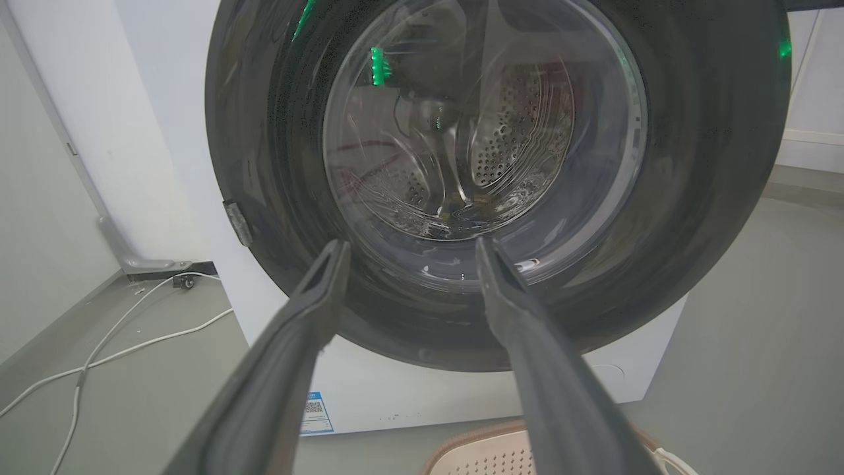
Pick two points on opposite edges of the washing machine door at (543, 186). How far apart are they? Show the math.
Actual size ≈ 48.8 cm
Edges: (218, 186), (764, 186)
Size in the image = 764 − 218 = 546 px
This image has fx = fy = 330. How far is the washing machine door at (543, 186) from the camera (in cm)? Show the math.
Distance from the camera = focal length × actual size ÷ size in the image = 330 × 48.8 ÷ 546 = 29.5 cm
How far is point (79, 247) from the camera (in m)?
0.89
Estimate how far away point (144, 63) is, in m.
0.28
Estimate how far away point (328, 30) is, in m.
0.26
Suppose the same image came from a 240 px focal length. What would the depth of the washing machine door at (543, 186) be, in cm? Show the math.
Distance from the camera = focal length × actual size ÷ size in the image = 240 × 48.8 ÷ 546 = 21.5 cm
